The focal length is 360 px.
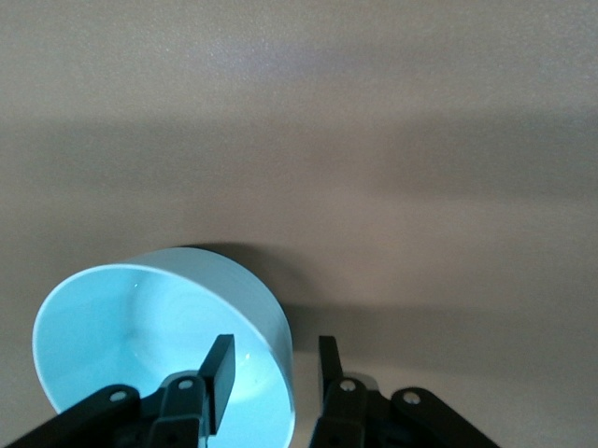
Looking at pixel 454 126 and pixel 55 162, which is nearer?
pixel 454 126

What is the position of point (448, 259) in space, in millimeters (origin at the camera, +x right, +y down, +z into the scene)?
(63, 15, 154)

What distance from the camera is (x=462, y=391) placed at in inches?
6.84

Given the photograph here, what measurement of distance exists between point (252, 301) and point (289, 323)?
0.045 m

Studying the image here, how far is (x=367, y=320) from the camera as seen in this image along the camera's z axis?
17.1cm

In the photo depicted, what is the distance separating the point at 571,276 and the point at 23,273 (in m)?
0.273

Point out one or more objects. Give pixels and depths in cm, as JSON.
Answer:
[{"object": "blue bowl", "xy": [140, 327], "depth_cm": 19.6}]

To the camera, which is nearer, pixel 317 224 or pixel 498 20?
pixel 498 20

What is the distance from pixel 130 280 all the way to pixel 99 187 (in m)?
0.048

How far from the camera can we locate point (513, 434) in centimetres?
17.6

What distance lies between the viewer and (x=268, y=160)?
154 mm

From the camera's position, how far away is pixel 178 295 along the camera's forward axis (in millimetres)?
186

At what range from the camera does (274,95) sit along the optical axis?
145 millimetres

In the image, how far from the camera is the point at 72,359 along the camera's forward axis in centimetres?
17.0

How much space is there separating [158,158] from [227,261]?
2.24 inches

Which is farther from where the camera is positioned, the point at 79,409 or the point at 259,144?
the point at 259,144

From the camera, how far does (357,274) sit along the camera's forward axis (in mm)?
164

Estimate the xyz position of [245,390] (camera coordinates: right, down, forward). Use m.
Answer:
(-0.030, 0.089, 0.194)
